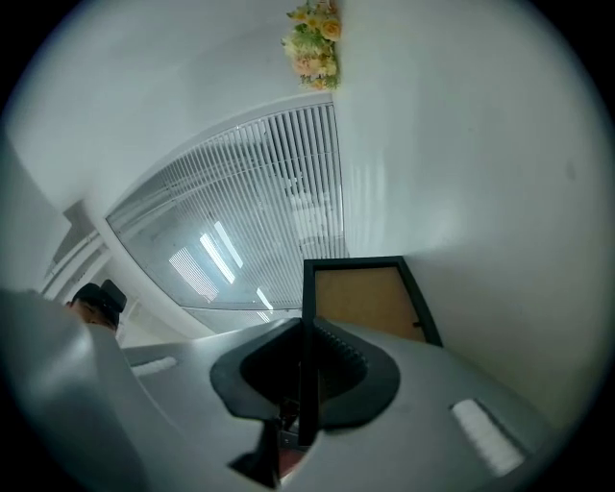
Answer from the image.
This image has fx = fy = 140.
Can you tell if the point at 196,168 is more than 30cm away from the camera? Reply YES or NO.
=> YES
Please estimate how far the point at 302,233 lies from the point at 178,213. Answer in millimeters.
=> 668mm
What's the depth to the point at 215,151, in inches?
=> 17.7in
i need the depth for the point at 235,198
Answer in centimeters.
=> 56.3cm
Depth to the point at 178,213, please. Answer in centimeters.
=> 60.4cm
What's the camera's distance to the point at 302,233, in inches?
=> 25.9in
